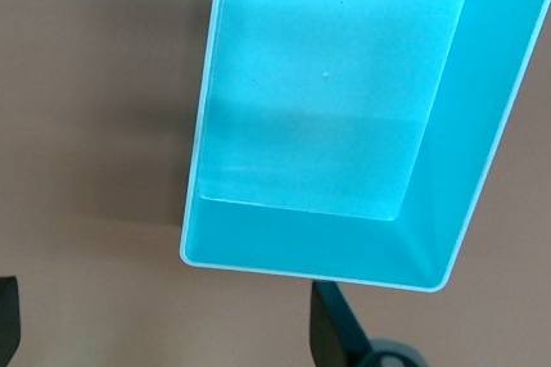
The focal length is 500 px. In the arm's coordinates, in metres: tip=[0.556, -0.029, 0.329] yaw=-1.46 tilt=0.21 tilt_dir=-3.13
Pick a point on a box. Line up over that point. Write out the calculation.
Box: pixel (504, 110)
Going straight down, the gripper lands at: (194, 64)
Error right in the image ≈ 0.243 m
Error up in the image ≈ -0.016 m
Image right, in the arm's axes = (cos(yaw), sin(yaw)) = (cos(-1.46), sin(-1.46)) = (0.111, -0.994)
Image up, in the arm's axes = (-sin(yaw), cos(yaw)) = (0.994, 0.111)
Move = error right · image right + error up · image up = 0.243 · (0.111, -0.994) + (-0.016) · (0.994, 0.111) = (0.011, -0.243) m
New position = tip + move = (0.556, -0.029) + (0.011, -0.243) = (0.567, -0.272) m
Length of the move = √(0.011² + (-0.243)²) = 0.243 m
Lined up already (within 0.02 m)? 0.243 ≥ 0.02, so no
